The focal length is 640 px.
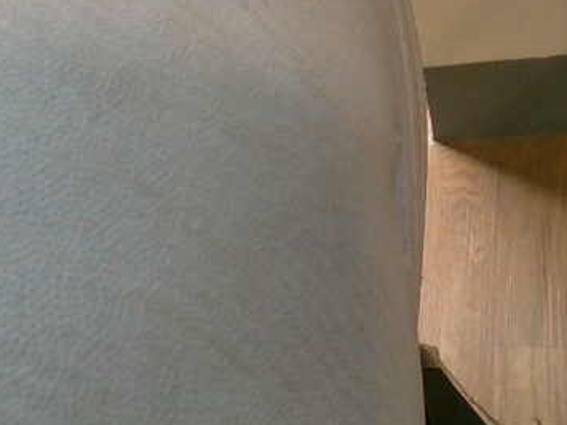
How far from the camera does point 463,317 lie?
66.1 cm

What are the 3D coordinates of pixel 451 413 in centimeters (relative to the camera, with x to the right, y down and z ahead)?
(2.0, 2.4, 7.4)

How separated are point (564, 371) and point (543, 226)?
16.1 centimetres

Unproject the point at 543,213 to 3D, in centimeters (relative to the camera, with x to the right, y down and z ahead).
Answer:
(28.6, 0.1, 68.3)

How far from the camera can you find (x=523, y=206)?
0.697 m

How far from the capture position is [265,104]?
0.065 meters

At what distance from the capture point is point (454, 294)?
678 mm

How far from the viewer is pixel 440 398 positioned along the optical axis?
0.076 m

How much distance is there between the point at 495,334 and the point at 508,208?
0.489ft

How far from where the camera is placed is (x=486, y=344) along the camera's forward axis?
0.637 metres

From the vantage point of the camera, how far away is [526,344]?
0.623 meters

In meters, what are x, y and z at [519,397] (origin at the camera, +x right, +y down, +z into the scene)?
(0.230, 0.179, 0.598)

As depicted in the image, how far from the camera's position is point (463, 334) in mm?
650

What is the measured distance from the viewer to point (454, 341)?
0.650 metres
